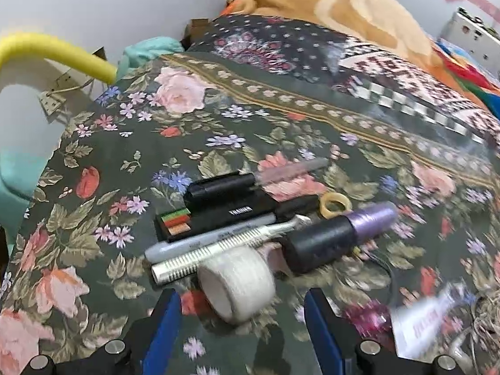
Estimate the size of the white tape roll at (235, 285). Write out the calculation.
Real size ≈ 3.5 cm
Opposite edges: (222, 252), (254, 316)
Size in the image = sqrt((254 - 222)^2 + (316 - 252)^2) = 72 px
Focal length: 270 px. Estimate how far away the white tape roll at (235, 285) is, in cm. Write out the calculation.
Depth = focal length * real size / size in the image = 270 * 3.5 / 72 = 13.1 cm
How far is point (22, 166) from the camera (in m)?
0.42
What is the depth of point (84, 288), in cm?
13.1
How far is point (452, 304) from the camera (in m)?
0.17
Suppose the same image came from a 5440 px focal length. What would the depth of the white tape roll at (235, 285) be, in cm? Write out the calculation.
Depth = focal length * real size / size in the image = 5440 * 3.5 / 72 = 264.4 cm
